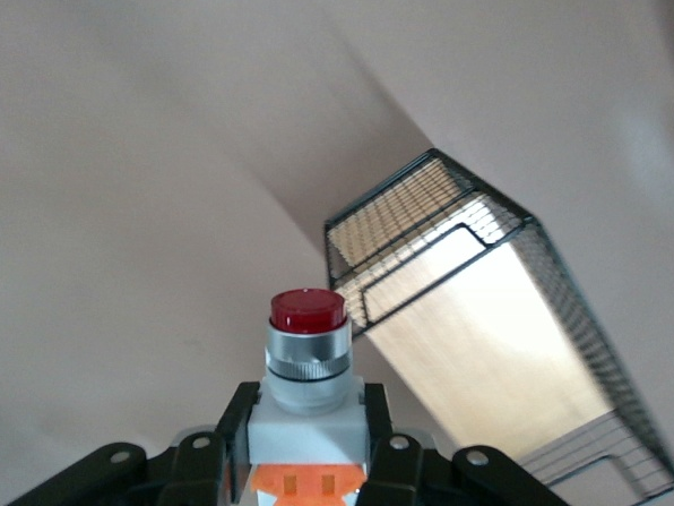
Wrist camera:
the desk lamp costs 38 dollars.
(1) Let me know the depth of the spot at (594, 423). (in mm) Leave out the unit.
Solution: 457
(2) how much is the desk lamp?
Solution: the desk lamp is 38 dollars.
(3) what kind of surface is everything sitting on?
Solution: it's a plain, smooth surface that looks light grey or off-white.
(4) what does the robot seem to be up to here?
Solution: holding or reaching for something between its fingers
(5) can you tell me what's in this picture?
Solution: a black gripper is around a white and orange piece topped with a silver and red push button, and there's a black wire mesh basket with a light wood-coloured panel on a pale surface.
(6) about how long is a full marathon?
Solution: a marathon is about 42.2 kilometres, or 26.2 miles.
